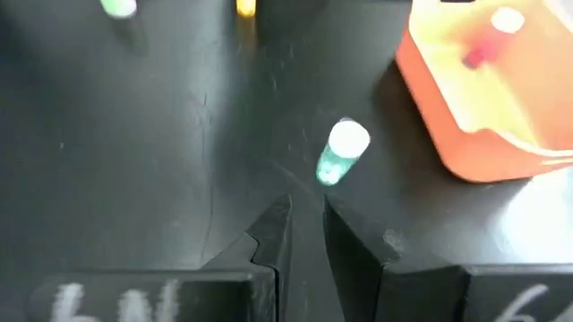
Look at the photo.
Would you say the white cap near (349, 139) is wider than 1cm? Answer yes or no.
Yes.
